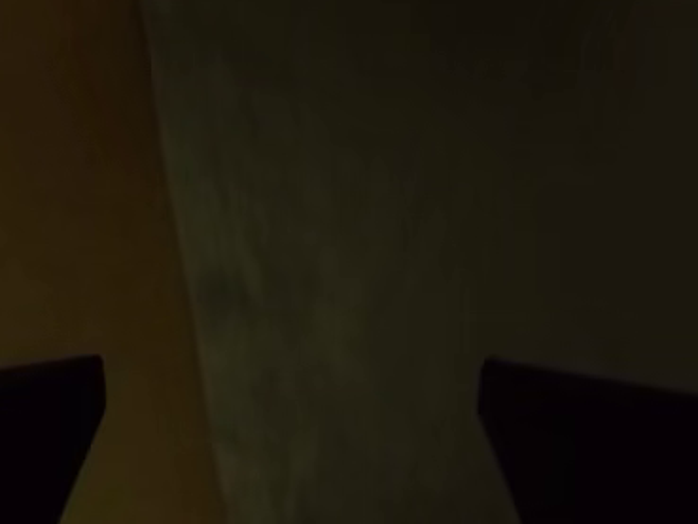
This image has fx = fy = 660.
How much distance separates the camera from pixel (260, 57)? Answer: about 217 millimetres
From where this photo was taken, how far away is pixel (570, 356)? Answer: about 250 millimetres
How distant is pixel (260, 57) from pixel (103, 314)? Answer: about 103 millimetres
